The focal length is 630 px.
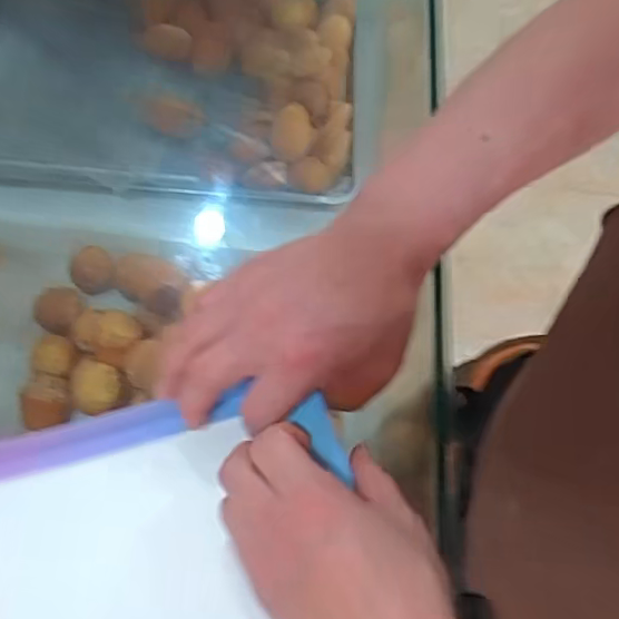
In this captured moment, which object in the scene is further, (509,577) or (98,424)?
(98,424)

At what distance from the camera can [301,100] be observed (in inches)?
33.11

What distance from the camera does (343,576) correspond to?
0.288m

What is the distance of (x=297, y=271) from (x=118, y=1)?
2.734 ft

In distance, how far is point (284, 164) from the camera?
822 millimetres

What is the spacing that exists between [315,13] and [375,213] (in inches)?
26.79

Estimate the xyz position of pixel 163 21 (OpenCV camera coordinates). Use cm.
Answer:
(-22.0, -43.1, 90.5)

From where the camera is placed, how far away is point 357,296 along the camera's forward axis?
1.098ft

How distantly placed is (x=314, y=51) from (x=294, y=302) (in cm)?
65.5

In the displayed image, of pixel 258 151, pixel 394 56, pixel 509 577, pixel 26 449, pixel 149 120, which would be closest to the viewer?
pixel 509 577

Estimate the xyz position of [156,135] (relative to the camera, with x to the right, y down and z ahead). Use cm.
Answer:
(-22.6, -25.6, 89.1)

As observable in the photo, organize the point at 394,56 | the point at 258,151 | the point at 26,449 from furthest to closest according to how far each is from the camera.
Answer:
the point at 394,56 > the point at 258,151 > the point at 26,449

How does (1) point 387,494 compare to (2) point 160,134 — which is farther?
(2) point 160,134

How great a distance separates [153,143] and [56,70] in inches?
7.68

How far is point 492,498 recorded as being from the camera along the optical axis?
306mm

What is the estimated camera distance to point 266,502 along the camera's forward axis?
30.7 centimetres

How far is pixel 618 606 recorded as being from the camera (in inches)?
9.03

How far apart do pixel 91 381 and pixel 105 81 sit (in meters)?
0.513

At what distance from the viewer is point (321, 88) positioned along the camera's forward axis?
856 millimetres

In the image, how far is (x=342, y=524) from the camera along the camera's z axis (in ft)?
0.973

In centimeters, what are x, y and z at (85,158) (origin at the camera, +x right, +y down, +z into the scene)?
(-32.4, -21.8, 86.2)

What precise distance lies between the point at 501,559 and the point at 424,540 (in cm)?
4.3

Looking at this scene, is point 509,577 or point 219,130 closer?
point 509,577
